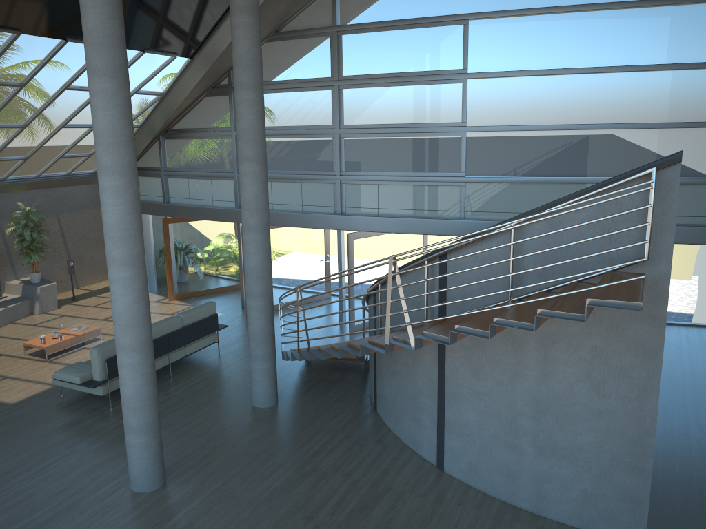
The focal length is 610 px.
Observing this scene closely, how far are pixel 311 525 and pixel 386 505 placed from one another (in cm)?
82

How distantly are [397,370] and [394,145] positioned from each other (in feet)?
16.8

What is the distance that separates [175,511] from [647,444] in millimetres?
4687

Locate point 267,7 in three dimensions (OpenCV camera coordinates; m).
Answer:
(-1.53, -4.59, 10.92)

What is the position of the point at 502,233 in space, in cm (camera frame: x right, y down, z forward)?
(145, -30, 592)

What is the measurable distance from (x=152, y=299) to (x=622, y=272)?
11908mm

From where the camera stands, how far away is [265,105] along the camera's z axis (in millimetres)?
12442

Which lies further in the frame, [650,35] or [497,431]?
[650,35]

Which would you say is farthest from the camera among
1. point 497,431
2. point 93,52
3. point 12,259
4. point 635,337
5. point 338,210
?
point 12,259

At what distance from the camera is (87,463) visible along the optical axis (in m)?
7.34

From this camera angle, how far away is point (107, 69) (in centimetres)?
579

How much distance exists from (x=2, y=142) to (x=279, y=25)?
18.1ft

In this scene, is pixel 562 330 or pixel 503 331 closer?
pixel 562 330

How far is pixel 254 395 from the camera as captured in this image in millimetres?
8755

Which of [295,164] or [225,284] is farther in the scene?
[225,284]

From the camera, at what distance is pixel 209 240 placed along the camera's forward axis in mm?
14774

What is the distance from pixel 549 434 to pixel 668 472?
6.69 feet

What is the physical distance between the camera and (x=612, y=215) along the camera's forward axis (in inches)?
160

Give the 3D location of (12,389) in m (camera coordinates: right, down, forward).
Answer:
(-5.31, 1.95, 9.54)

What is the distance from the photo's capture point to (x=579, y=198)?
5284 millimetres

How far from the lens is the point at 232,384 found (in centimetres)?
960

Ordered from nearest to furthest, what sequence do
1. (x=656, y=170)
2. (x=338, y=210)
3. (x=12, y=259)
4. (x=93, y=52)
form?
(x=656, y=170) → (x=93, y=52) → (x=338, y=210) → (x=12, y=259)

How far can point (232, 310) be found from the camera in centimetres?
1363
